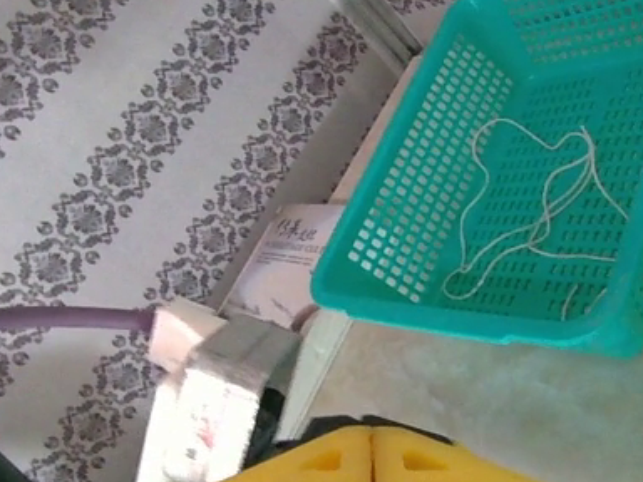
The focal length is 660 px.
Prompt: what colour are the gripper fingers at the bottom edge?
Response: The gripper fingers are yellow.

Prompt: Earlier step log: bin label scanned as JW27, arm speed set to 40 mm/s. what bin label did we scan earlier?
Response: The bin label scanned was JW27.

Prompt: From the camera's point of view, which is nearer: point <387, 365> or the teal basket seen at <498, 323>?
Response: It looks like the teal basket seen at <498, 323> is nearer.

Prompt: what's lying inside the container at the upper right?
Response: A thin white cord

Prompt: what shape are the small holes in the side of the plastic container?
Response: Small squarish holes

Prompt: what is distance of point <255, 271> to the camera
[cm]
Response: 72.7 cm.

